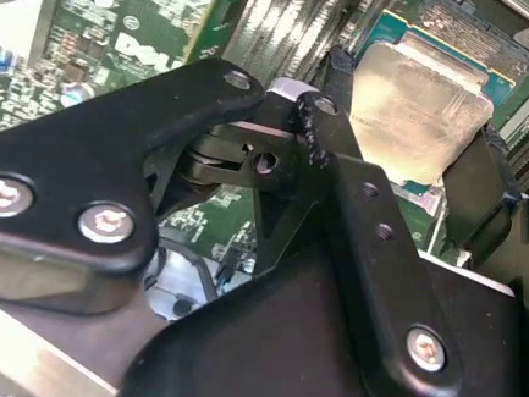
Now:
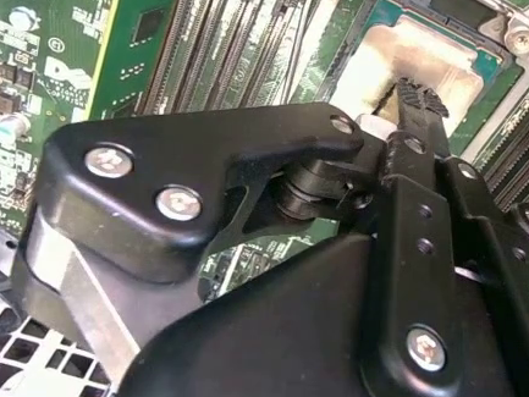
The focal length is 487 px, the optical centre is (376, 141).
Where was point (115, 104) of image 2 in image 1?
hidden
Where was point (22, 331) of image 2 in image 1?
hidden
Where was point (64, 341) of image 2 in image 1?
hidden
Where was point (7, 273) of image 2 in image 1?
hidden
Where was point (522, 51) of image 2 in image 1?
out of view
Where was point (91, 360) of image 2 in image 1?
hidden
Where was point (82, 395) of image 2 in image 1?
hidden
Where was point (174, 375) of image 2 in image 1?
on the gripper
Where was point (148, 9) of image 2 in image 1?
out of view
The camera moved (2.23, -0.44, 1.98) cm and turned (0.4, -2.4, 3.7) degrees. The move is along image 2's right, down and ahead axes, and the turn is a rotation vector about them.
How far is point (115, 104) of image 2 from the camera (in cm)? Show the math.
Match in image 1: hidden, so can't triangulate
Estimated depth ~ 14.7 cm
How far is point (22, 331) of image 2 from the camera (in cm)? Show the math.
Match in image 1: hidden, so can't triangulate
Estimated depth ~ 23.9 cm
